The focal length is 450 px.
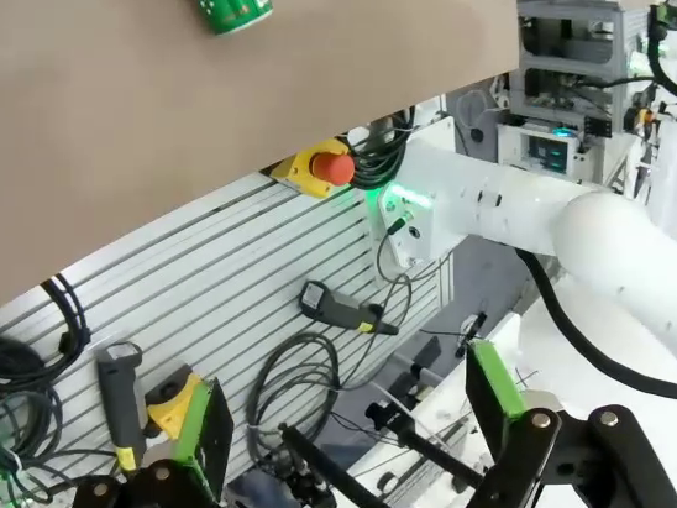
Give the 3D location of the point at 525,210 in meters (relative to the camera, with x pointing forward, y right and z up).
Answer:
(0.564, 0.252, 0.058)

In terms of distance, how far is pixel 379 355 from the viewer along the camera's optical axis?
2.781ft

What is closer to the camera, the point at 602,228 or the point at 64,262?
the point at 64,262

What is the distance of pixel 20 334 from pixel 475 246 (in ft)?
7.833

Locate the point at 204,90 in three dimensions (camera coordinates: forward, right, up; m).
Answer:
(0.338, -0.109, 0.133)

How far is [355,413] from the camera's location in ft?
2.793

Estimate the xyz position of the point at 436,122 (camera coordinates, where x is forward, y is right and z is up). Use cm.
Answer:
(73.7, 17.0, 22.6)

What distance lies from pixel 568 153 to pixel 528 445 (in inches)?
106.88

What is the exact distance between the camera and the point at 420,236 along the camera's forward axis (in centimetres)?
71.2

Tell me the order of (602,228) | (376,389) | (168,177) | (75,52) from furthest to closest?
(376,389) → (602,228) → (168,177) → (75,52)

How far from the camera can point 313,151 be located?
1.682 feet

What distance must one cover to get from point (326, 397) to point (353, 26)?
60.7 cm

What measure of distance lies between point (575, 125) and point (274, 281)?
7.520 feet

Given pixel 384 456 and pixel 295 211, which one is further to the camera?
pixel 384 456

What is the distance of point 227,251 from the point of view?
1.784ft

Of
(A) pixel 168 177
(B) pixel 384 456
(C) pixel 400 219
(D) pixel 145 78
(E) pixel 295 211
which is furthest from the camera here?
(B) pixel 384 456

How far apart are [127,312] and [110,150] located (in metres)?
0.238

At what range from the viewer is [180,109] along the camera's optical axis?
329 millimetres

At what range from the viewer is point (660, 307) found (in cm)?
41.5

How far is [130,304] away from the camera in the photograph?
0.474 m

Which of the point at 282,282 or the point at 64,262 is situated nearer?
the point at 64,262

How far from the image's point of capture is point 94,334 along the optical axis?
452mm

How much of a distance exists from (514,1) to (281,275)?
22.95 inches
